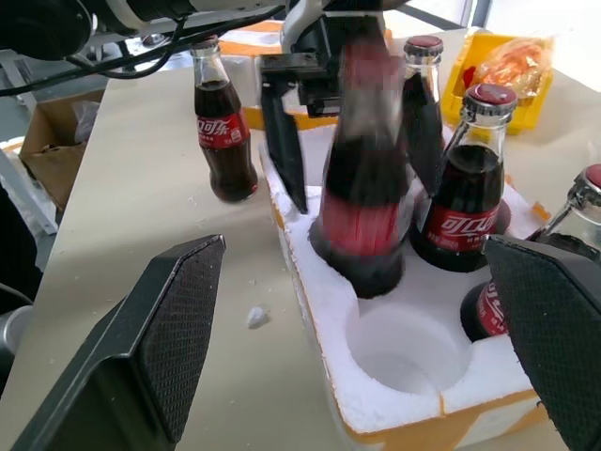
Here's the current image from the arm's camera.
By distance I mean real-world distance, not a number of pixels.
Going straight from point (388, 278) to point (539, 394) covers one hundred seventy-five millimetres.
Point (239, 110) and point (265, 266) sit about one hundred sixty-one millimetres from each other.
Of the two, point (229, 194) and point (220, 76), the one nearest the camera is point (220, 76).
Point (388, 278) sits two hundred fifty-one millimetres from the camera.
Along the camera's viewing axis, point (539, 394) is seventy-six millimetres out.
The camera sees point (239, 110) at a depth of three hundred seventy-eight millimetres.
